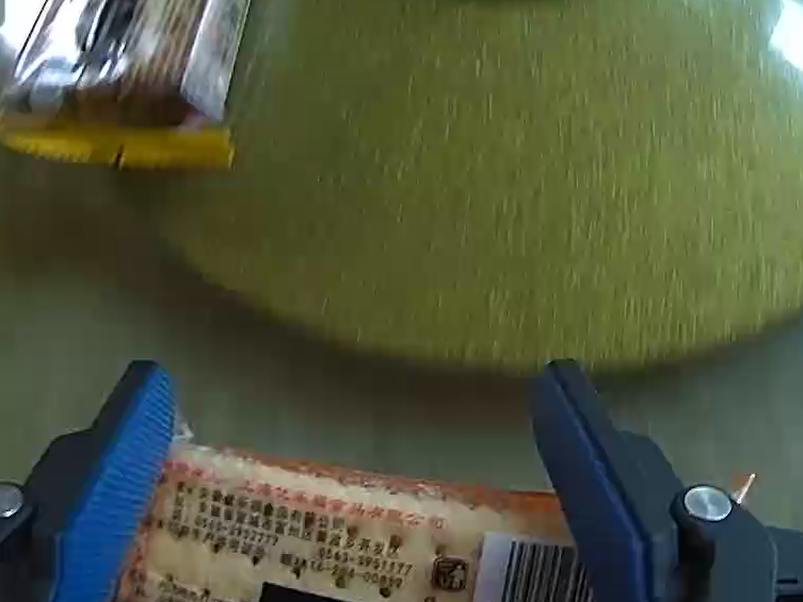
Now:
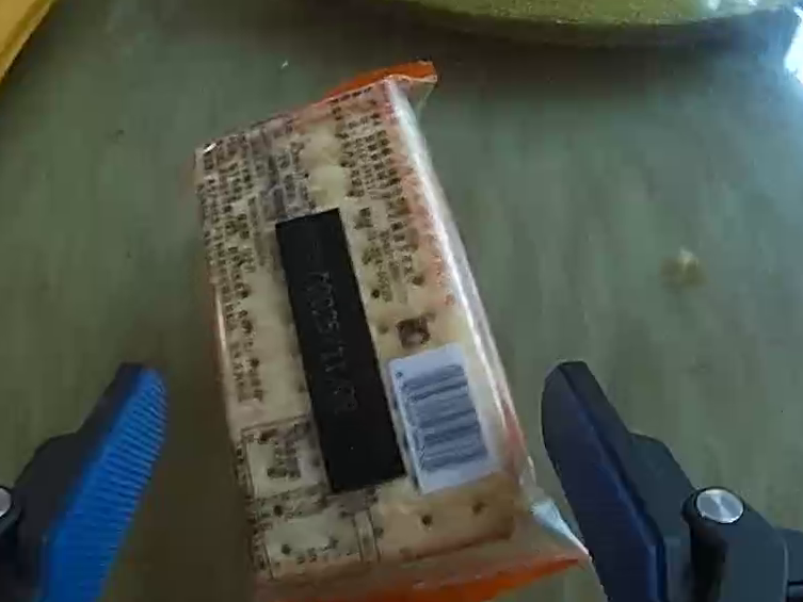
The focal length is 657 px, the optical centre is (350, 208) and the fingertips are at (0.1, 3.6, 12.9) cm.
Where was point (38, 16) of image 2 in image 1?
out of view
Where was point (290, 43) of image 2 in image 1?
[153, 326]
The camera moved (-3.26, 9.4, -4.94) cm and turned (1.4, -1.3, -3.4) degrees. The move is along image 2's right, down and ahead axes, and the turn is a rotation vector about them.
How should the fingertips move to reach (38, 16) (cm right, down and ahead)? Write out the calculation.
In image 1: out of view, so can't triangulate
Depth ≈ 21.9 cm
Right of the camera ≈ -11.7 cm
Down from the camera ≈ -7.2 cm
Offset = (right, down, depth) − fingertips = (-11.7, -7.2, 21.9) − (0.1, 3.6, 12.9) = (-11.8, -10.8, 9.0) cm
Between the fingers? no
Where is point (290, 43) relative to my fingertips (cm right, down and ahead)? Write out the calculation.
In image 1: (153, 326)
Lens distortion: small
With the camera's turn undone = (153, 326) rotated by (-1.4, 1.3, 3.4) degrees = (161, 330)
Parallax in y = 330 − 43 = 287 px
Pixels from centre = 330 − 208 = 122 px
Depth = (focal length × move down − pixels from centre × move ahead) ÷ parallax = (657 × 9.4 − 122 × (-4.94)) ÷ 287 = (6175.8 − (-602.68)) ÷ 287 = 6778.48 ÷ 287 = 23.6 cm
Right of the camera ≈ -2.2 cm
Down from the camera ≈ -6.1 cm
Offset = (right, down, depth) − fingertips = (-2.2, -6.1, 23.6) − (0.1, 3.6, 12.9) = (-2.3, -9.7, 10.7) cm
Between the fingers? no
